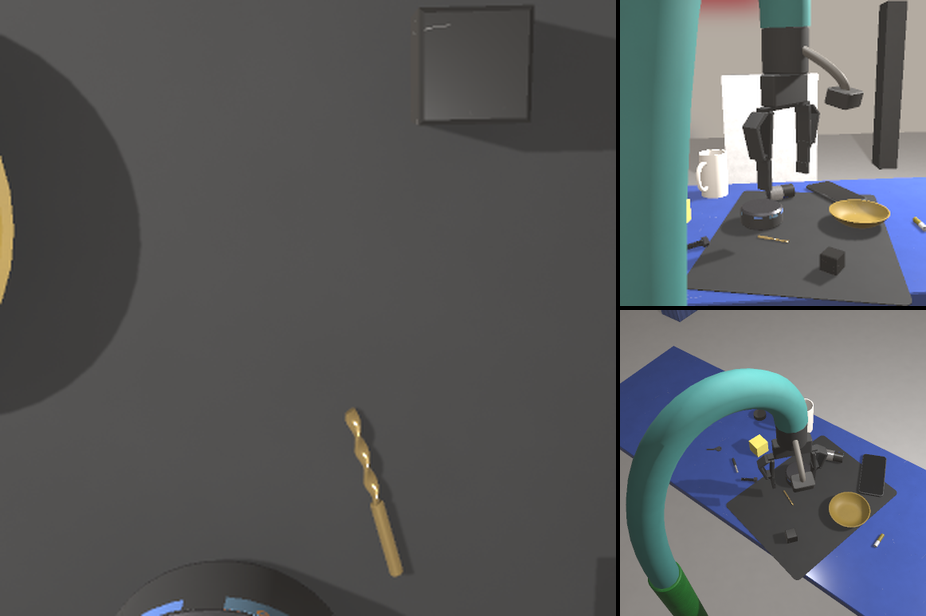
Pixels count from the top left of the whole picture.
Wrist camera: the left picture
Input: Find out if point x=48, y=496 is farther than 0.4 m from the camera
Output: No
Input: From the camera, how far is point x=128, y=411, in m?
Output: 0.264 m
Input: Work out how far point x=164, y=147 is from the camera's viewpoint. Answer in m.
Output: 0.243 m
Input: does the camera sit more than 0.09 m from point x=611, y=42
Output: Yes
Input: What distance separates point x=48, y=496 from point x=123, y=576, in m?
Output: 0.037 m
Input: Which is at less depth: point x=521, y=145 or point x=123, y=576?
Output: Point x=521, y=145
